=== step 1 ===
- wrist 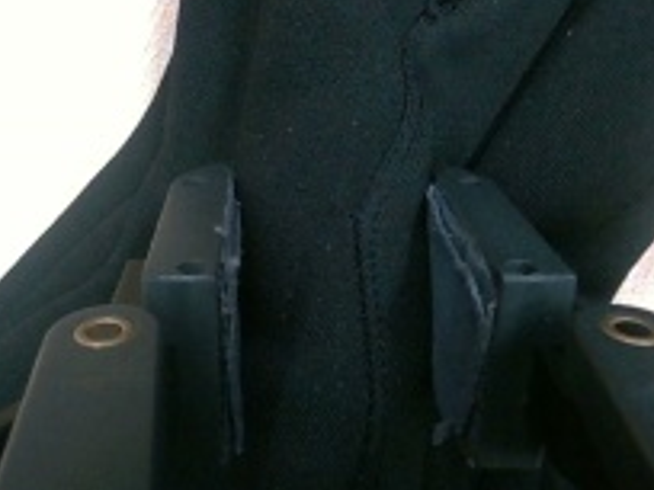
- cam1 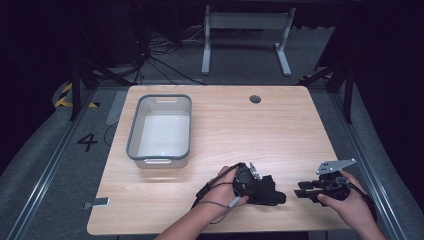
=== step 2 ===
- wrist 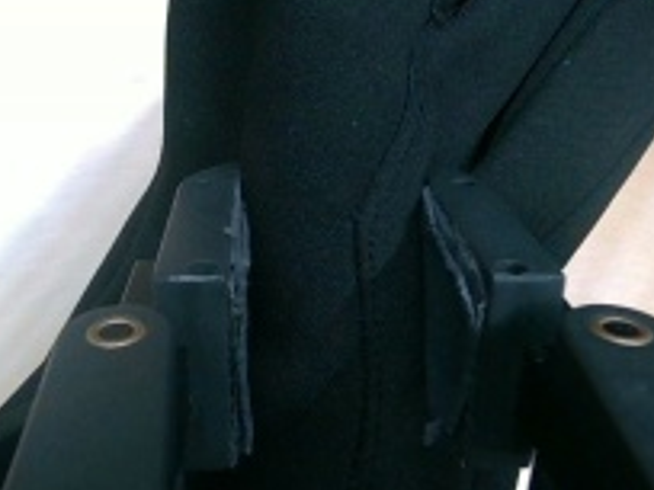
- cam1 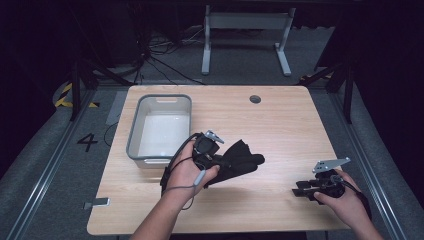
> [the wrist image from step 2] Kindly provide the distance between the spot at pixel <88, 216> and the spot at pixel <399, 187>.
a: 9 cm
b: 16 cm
b: 16 cm
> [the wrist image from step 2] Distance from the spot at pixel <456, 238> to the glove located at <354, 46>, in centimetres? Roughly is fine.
3 cm
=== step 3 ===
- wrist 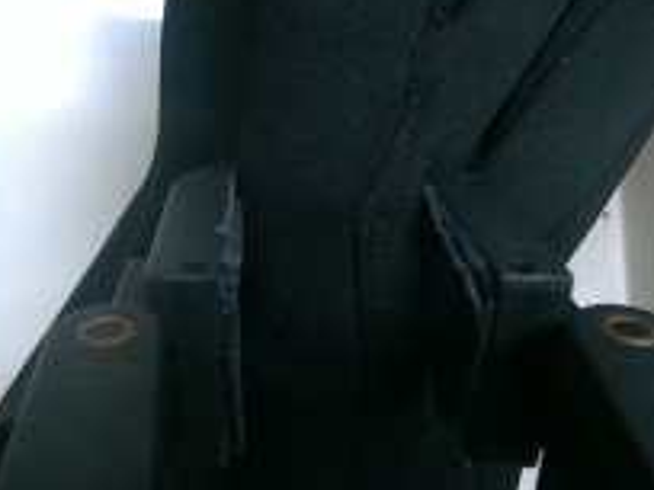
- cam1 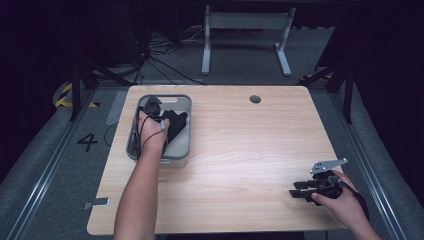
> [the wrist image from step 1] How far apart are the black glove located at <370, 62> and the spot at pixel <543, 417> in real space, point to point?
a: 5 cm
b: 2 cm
a: 5 cm
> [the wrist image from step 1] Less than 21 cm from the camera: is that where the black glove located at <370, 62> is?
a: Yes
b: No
a: Yes
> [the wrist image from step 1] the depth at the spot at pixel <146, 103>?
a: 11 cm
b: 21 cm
a: 11 cm
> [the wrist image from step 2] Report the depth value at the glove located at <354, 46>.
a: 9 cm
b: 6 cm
a: 9 cm
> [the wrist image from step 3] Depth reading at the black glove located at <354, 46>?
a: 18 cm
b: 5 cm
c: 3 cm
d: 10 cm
d: 10 cm
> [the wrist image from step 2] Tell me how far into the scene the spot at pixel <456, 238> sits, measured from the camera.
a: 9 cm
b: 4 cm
a: 9 cm
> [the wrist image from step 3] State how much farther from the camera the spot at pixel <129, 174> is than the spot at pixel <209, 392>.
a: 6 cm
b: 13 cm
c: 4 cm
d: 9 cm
a: 6 cm
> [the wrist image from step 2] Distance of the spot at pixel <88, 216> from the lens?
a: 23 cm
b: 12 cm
a: 23 cm
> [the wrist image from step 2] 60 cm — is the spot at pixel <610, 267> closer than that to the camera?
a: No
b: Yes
b: Yes
